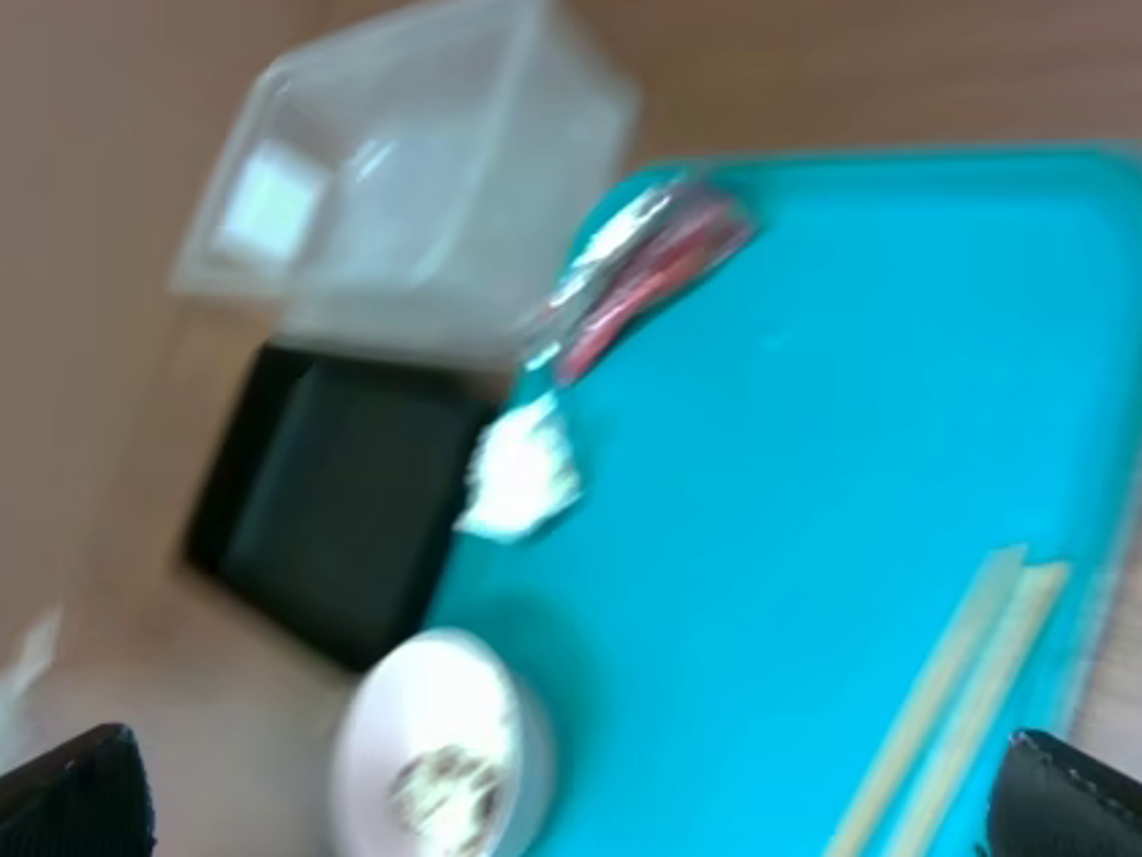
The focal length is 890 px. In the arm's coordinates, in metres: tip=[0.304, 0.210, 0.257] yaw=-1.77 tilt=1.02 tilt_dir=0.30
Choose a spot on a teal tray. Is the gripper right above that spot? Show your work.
Teal tray: pixel (874, 414)
Where the gripper would land: (1064, 819)
Offset right in the picture ≈ -0.042 m
Offset up in the picture ≈ 0.160 m
Picture right, in the arm's axes = (cos(yaw), sin(yaw)) = (cos(-1.77), sin(-1.77)) = (-0.198, -0.980)
Picture up, in the arm's axes = (-sin(yaw), cos(yaw)) = (0.980, -0.198)
Move = offset right * picture right + offset up * picture up = -0.042 * (-0.198, -0.980) + 0.160 * (0.980, -0.198) = (0.165, 0.009) m
New position = tip + move = (0.304, 0.210) + (0.165, 0.009) = (0.469, 0.219) m
Distance to move = sqrt(0.165^2 + 0.009^2) = 0.165 m
Lined up (within 0.02 m)? 0.165 >= 0.02, so no
